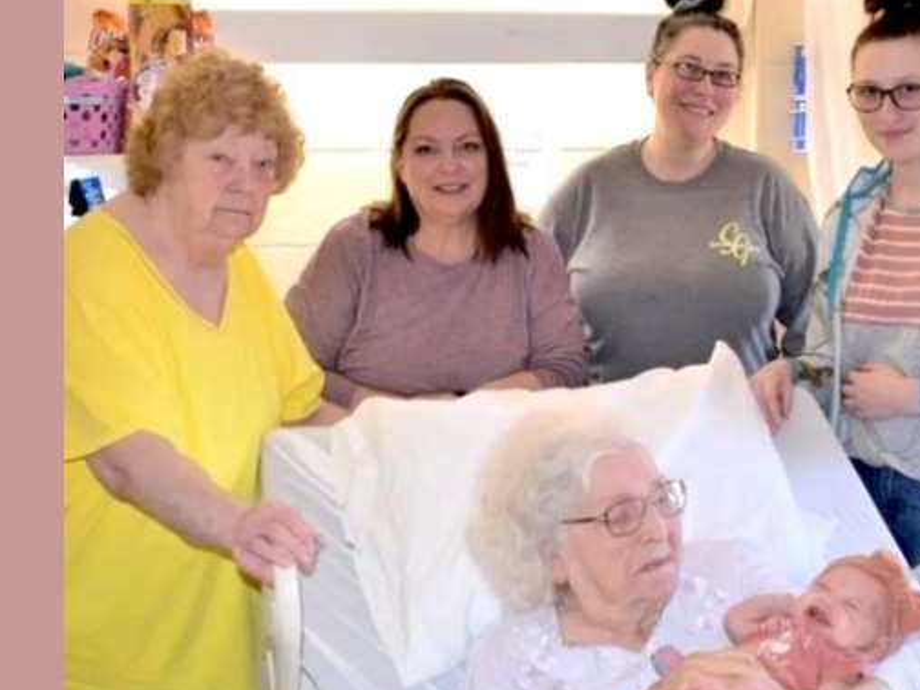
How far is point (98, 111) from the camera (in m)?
3.102
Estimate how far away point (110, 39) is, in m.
3.193
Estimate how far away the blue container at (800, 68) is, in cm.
348.4
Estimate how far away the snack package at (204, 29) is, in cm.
321.7
